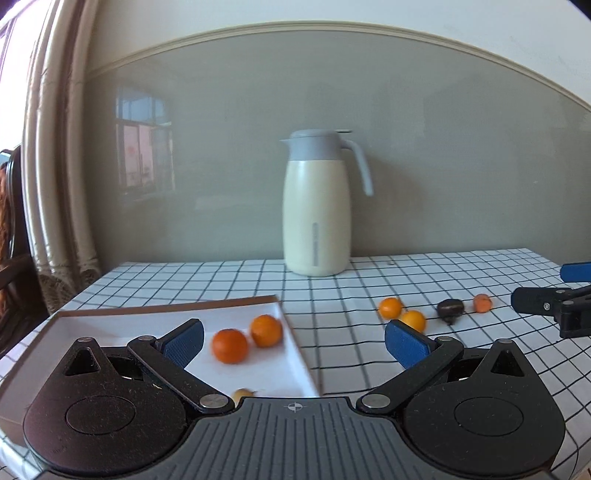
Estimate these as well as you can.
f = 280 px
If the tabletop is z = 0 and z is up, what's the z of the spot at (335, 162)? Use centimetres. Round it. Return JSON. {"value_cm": 21}
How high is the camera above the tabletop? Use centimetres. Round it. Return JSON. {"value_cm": 21}
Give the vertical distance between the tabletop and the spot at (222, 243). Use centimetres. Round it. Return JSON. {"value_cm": 3}
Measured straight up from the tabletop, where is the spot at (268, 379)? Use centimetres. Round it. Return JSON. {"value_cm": 0}
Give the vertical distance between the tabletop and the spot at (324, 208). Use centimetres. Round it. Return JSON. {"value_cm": 13}
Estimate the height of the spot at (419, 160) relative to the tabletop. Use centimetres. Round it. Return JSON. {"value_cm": 22}
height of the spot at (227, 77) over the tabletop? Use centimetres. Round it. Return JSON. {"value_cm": 43}
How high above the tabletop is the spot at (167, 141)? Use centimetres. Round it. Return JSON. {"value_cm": 29}
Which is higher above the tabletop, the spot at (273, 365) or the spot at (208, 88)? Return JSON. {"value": "spot at (208, 88)"}
